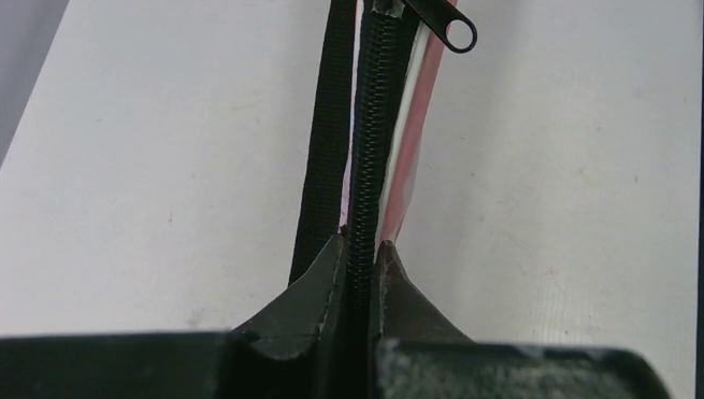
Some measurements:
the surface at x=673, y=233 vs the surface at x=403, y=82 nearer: the surface at x=403, y=82
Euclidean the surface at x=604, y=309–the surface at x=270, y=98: 0.38 metres
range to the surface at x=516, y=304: 0.41 metres
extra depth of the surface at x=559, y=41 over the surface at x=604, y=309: 0.07 metres
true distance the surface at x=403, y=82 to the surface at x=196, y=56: 0.45 metres
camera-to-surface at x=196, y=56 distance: 0.52 metres
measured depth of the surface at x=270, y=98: 0.49 metres
